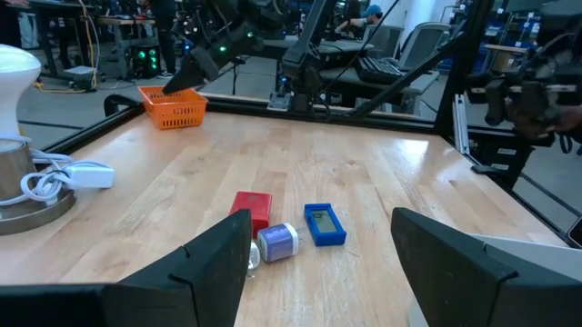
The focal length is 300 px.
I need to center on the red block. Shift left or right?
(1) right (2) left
(2) left
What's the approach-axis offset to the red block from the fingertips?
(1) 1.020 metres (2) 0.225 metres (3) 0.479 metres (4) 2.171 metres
(2) 0.225 metres
